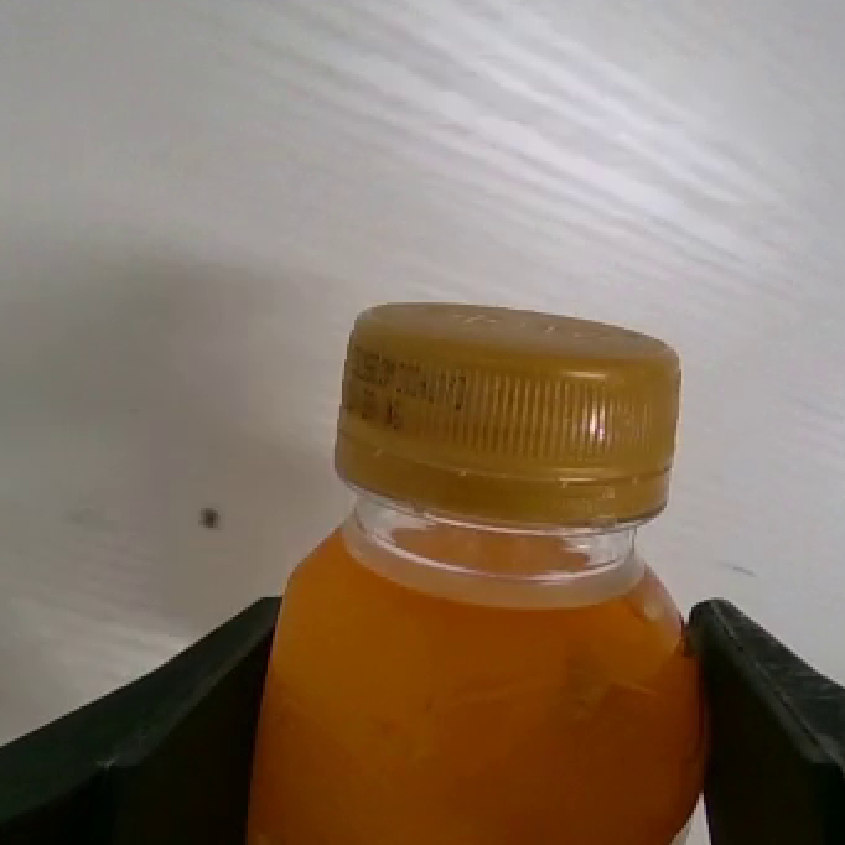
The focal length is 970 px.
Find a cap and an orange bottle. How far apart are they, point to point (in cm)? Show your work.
Cap: pixel (509, 410), depth ≈ 10.3 cm
Orange bottle: pixel (474, 722), depth ≈ 10.5 cm
Offset in the image plane ≈ 3.4 cm
Depth offset = 10.5 - 10.3 = 0.2 cm
Total distance = √(offset in the image plane² + depth offset²) = √(3.4² + 0.2²) = 3.4 cm
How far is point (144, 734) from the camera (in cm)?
9.3
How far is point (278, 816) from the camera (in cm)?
11.1
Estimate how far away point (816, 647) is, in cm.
26.4
